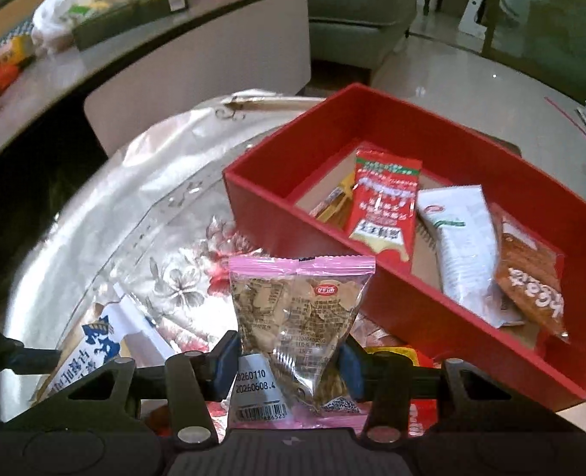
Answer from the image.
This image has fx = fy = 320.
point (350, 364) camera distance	10 centimeters
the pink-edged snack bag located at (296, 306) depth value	13 centimeters
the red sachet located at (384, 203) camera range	25 centimeters
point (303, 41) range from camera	67 centimeters
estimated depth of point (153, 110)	38 centimeters
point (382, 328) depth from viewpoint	21 centimeters
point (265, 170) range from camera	25 centimeters
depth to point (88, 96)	28 centimeters
